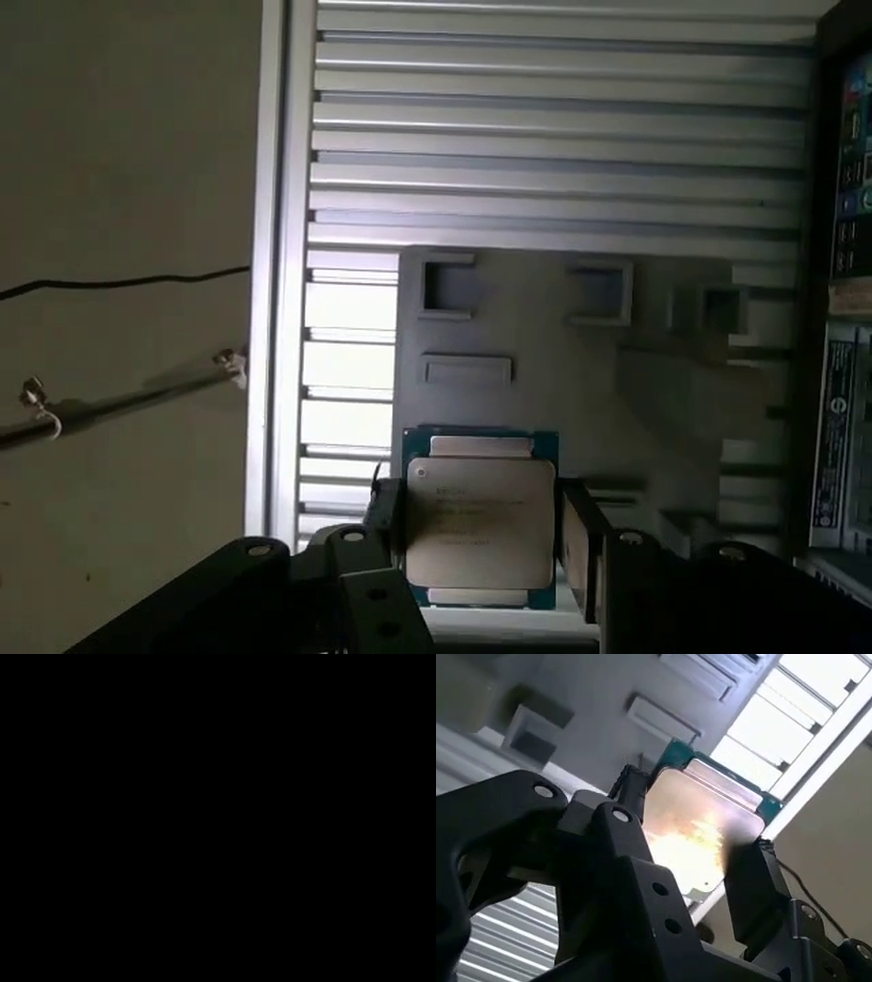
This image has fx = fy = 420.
[request] What's the as-the-crow-flies distance from the surface at (846, 823) to the surface at (743, 792)? Round it.
[reply] 51 in
[request] Checking: how far is the cpu at (698, 828) from my camera right now? Round it.
[reply] 6 in
[request] Depth reading at the surface at (737, 925)? Round it.
[reply] 5 in
[request] Range to the surface at (702, 806)? Round it.
[reply] 5 in
[request] From this vantage point, how far off is the surface at (676, 782)? Round it.
[reply] 5 in
